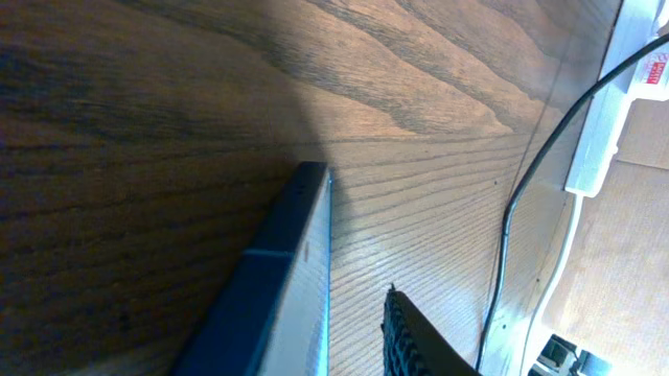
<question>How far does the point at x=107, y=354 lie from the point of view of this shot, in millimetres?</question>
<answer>65 millimetres.</answer>
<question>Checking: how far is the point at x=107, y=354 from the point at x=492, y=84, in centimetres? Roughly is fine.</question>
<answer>17 centimetres.</answer>
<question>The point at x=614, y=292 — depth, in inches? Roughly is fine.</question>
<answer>27 inches.</answer>
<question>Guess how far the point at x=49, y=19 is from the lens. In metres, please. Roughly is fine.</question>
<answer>0.05 metres.</answer>
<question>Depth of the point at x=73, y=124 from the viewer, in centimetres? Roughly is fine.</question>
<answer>5 centimetres.</answer>
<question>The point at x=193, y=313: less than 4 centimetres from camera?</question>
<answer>No.</answer>
